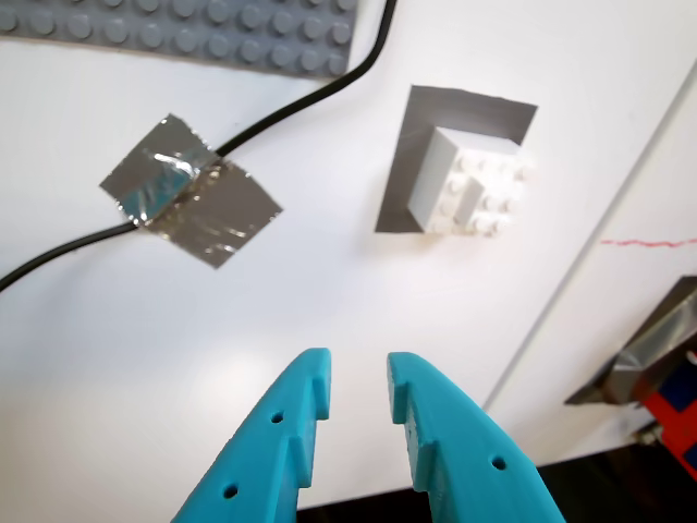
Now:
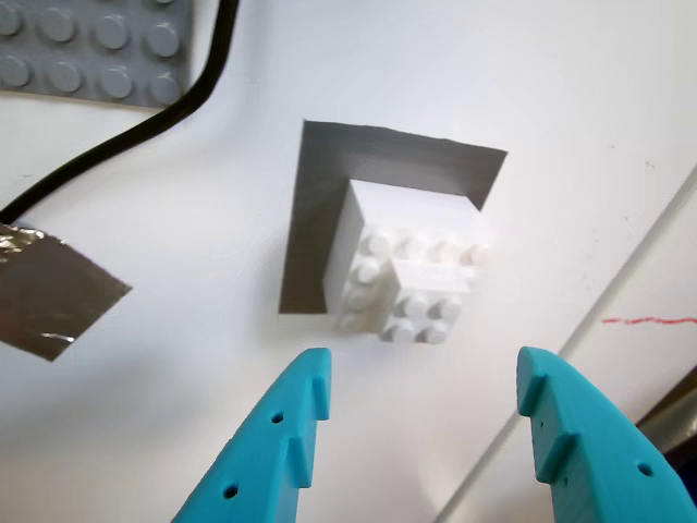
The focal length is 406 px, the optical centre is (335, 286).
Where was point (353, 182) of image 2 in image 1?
[438, 128]
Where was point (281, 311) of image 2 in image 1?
[376, 229]
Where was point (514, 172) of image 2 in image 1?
[543, 122]
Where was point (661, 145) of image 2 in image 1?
[641, 101]
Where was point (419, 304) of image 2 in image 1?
[496, 200]
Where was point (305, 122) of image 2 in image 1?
[412, 86]
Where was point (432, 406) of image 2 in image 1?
[470, 319]
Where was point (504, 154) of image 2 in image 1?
[536, 107]
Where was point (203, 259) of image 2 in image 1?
[331, 188]
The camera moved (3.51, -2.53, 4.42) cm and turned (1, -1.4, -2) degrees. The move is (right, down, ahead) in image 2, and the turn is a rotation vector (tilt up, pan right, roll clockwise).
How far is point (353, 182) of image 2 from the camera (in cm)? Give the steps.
In image 1: (438, 128)
Lens distortion: small
Without the rotation = (438, 128) rotated by (-1, 1.4, 2) degrees = (453, 139)
Shift in x = 453 - 353 = 100 px
Pixels from centre = 453 - 335 = 118 px
Depth = (focal length × move right - pixels from centre × move ahead) / shift = (406 × 3.51 - 118 × 4.42) / 100 = (1425.06 - 521.56) / 100 = 903.5 / 100 = 9.0 cm
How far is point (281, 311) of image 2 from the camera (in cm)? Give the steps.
In image 1: (376, 229)
Lens distortion: small
Without the rotation = (376, 229) rotated by (-1, 1.4, 2) degrees = (388, 238)
Shift in x = 388 - 281 = 107 px
Pixels from centre = 388 - 335 = 53 px
Depth = (focal length × move right - pixels from centre × move ahead) / shift = (406 × 3.51 - 53 × 4.42) / 107 = (1425.06 - 234.26) / 107 = 1190.8 / 107 = 11.1 cm
